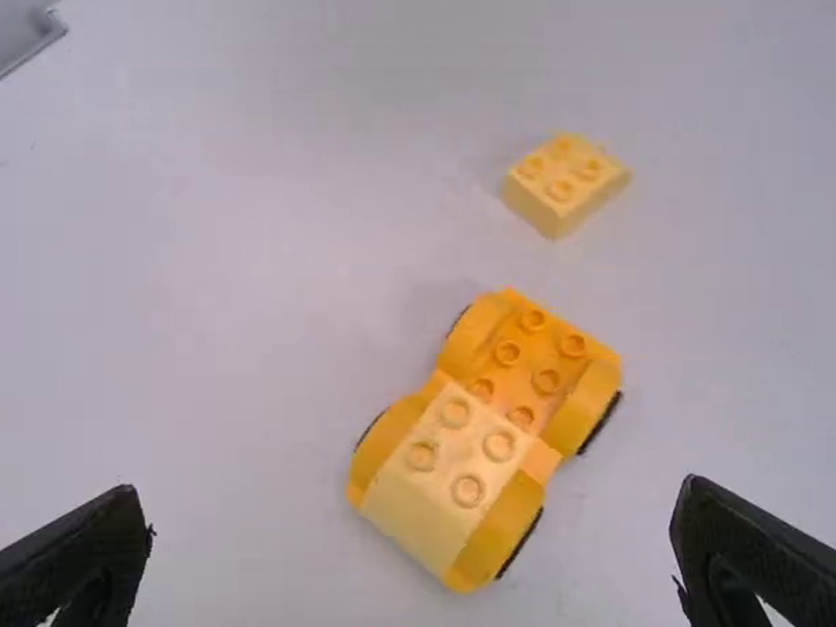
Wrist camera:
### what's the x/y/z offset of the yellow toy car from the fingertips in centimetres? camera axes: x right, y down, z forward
(1.4, 0.5, 6.4)

